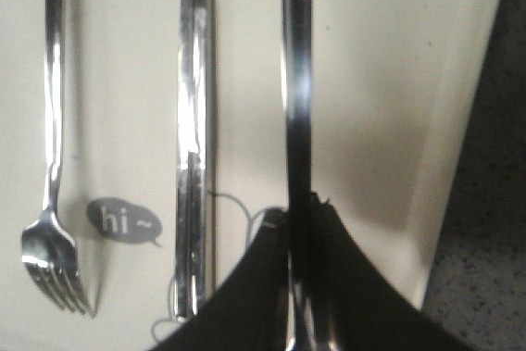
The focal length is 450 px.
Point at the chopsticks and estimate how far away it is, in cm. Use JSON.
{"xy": [193, 91], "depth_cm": 16.2}
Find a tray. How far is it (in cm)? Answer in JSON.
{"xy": [389, 45], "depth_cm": 14.4}
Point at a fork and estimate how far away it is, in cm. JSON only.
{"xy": [54, 91], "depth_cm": 17.4}
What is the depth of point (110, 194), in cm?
17.8
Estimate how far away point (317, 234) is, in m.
0.097
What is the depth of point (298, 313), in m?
0.116
